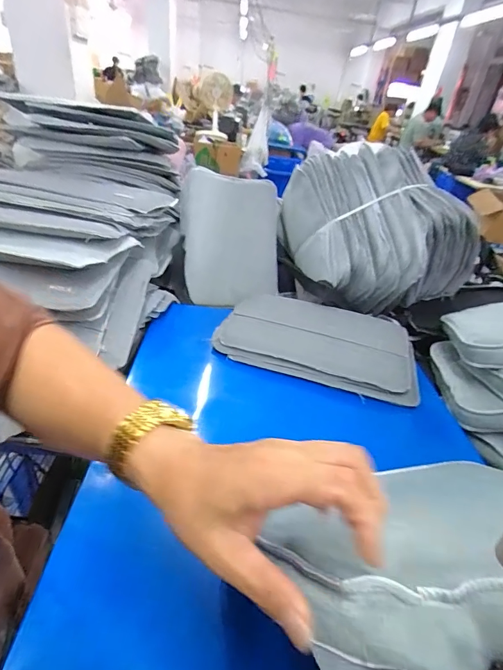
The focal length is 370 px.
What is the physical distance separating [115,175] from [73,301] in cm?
56.5

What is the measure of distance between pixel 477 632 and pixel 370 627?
52mm

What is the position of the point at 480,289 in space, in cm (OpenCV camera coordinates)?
(57.0, -11.3, 94.1)

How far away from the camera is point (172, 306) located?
866 millimetres

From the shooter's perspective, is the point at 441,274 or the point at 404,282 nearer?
the point at 404,282

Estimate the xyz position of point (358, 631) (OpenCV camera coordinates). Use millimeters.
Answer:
(53, 147, 181)

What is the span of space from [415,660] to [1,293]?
1.173 feet

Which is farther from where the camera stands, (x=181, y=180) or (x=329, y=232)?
(x=181, y=180)

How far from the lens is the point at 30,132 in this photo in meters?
0.964

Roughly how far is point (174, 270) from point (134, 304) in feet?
1.011

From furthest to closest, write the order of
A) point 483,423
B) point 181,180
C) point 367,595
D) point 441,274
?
point 181,180 → point 441,274 → point 483,423 → point 367,595

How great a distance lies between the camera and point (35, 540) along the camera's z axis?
46.5cm

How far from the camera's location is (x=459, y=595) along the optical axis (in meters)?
0.193

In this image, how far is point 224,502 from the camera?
20.2 centimetres

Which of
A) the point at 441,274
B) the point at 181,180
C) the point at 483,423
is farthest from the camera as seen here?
the point at 181,180

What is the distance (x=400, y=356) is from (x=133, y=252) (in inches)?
21.65

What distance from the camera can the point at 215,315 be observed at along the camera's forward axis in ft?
2.724

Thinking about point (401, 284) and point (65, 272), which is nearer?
point (65, 272)

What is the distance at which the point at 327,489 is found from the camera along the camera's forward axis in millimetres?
191

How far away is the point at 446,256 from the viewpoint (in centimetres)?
85.3

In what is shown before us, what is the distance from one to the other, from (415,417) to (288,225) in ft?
2.045

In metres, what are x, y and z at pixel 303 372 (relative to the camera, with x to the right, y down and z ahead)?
(0.092, 0.067, 0.668)

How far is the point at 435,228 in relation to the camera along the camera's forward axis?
81.6 centimetres
